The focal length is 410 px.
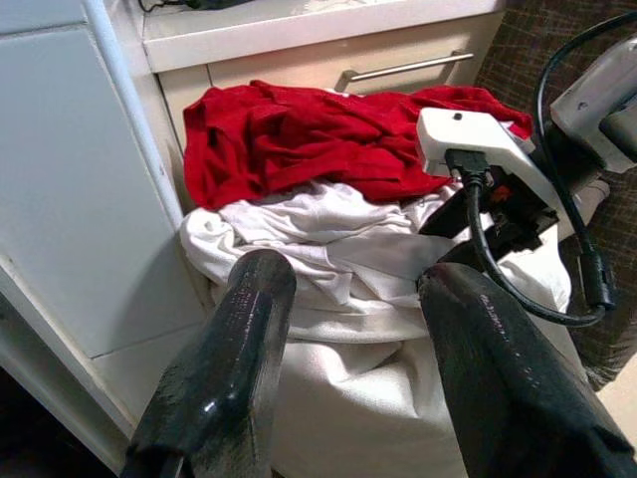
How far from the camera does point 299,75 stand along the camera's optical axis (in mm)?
558

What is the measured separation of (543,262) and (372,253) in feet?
0.46

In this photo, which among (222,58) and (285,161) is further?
(222,58)

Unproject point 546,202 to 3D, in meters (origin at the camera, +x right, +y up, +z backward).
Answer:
(0.135, 0.022, -0.241)

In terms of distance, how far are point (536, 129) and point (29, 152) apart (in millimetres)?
318

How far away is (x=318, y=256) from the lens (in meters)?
0.29

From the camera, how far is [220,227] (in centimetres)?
32.1

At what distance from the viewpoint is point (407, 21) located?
565 millimetres

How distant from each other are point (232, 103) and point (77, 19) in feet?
0.52

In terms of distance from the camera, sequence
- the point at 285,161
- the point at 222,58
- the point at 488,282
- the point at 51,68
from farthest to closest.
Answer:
the point at 222,58 → the point at 285,161 → the point at 51,68 → the point at 488,282

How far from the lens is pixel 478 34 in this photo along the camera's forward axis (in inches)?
24.85

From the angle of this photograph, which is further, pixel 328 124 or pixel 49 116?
pixel 328 124

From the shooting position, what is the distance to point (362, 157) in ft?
1.20

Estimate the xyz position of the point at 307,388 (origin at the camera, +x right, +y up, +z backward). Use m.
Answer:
(-0.011, -0.112, -0.302)

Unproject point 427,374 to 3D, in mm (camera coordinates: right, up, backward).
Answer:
(74, -96, -285)

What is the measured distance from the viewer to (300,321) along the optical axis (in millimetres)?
299

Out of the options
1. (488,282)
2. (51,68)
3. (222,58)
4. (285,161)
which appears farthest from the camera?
(222,58)

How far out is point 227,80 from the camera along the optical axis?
521 millimetres

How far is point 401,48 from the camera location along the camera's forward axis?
59.6cm

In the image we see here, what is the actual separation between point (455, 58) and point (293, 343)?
53.7cm

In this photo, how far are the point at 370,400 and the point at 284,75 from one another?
435 mm

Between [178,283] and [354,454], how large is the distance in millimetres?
217

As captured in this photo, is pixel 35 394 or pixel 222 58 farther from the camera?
pixel 222 58
